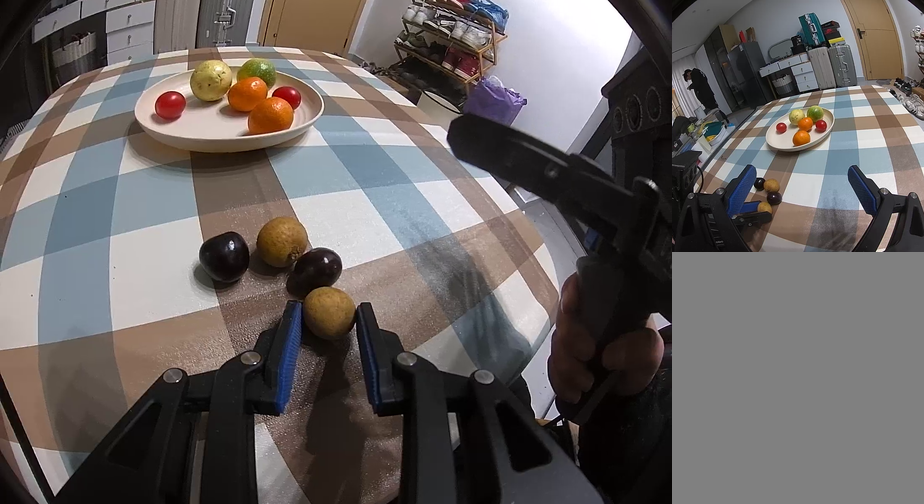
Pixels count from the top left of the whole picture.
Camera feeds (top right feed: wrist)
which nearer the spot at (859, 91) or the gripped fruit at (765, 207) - the gripped fruit at (765, 207)
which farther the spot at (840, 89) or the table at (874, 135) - the spot at (840, 89)
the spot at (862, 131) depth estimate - 26.4 cm
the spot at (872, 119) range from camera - 28.6 cm
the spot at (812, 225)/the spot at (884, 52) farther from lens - the spot at (884, 52)
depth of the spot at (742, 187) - 7.8 cm
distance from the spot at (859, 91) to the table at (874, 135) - 32.7 cm
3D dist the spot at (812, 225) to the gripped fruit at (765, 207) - 8.3 cm
